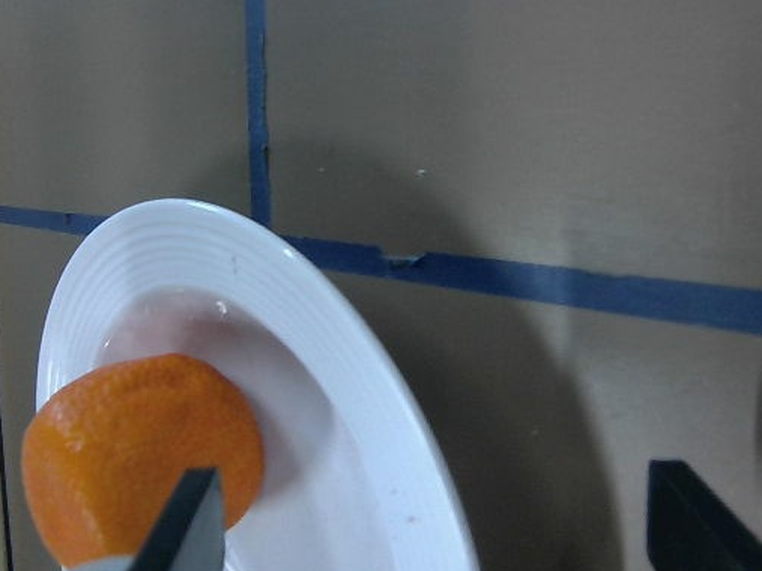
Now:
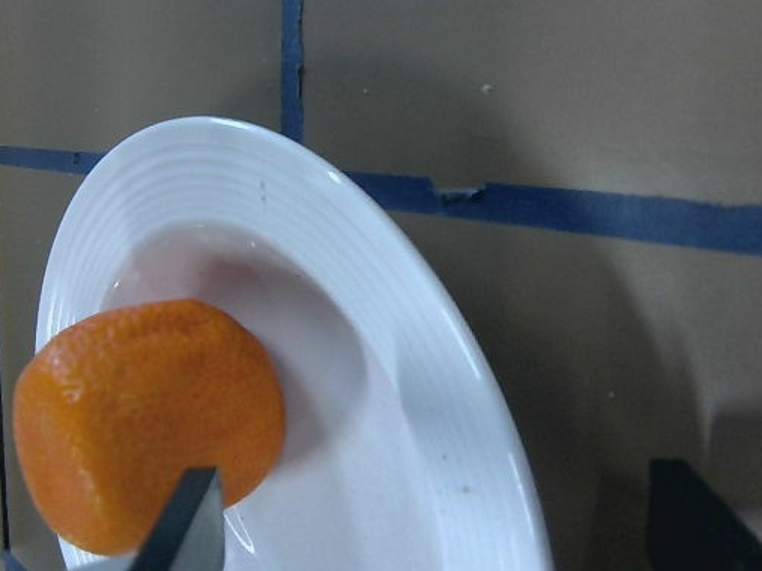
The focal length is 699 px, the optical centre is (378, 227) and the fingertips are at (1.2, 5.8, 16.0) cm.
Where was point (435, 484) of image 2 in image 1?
[388, 515]
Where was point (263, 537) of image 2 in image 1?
[250, 562]
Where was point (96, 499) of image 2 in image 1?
[98, 536]
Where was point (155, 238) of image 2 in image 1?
[142, 300]
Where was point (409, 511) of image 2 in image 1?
[372, 536]
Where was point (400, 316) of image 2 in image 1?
[352, 374]
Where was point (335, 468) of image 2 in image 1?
[309, 499]
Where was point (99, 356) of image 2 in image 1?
[97, 410]
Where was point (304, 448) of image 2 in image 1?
[281, 483]
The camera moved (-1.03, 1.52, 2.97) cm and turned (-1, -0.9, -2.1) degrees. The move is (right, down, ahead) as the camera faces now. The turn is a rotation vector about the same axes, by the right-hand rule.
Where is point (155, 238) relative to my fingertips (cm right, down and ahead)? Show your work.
Same point in image 1: (142, 300)
Lens distortion: small
Corrected for the turn = (142, 300) rotated by (1, 0.9, 2.1) degrees = (152, 279)
Shift in y = 279 - 238 = 41 px
Pixels from centre = 279 - 227 = 52 px
Depth = (focal length × move down - pixels from centre × move ahead) / shift = (699 × 1.52 - 52 × 2.97) / 41 = (1062.48 - 154.44) / 41 = 908.04 / 41 = 22.1 cm
Right of the camera = (x - centre x) × depth / focal length = (155 - 378) × 22.1 / 699 = -7.1 cm
Down from the camera = (y - centre y) × depth / focal length = (238 - 227) × 22.1 / 699 = 0.3 cm
Offset = (right, down, depth) - fingertips = (-7.1, 0.3, 22.1) - (1.2, 5.8, 16.0) = (-8.3, -5.5, 6.1) cm
If I closed now, would that point be between the fingertips? no
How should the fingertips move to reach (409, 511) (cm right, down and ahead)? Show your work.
Same point in image 1: (372, 536)
Lens distortion: small
Corrected for the turn = (372, 536) rotated by (1, 0.9, 2.1) degrees = (372, 521)
Shift in x = 372 - 409 = -37 px
Pixels from centre = 372 - 378 = -6 px
Depth = (focal length × move right - pixels from centre × move ahead) / shift = (699 × (-1.03) - (-6) × 2.97) / (-37) = (-719.97 - (-17.82)) / (-37) = -702.15 / (-37) = 19.0 cm
Right of the camera = (x - centre x) × depth / focal length = (409 - 378) × 19.0 / 699 = 0.8 cm
Down from the camera = (y - centre y) × depth / focal length = (511 - 227) × 19.0 / 699 = 7.7 cm
Offset = (right, down, depth) - fingertips = (0.8, 7.7, 19.0) - (1.2, 5.8, 16.0) = (-0.4, 1.9, 3.0) cm
If I closed now, would that point be between the fingertips? no
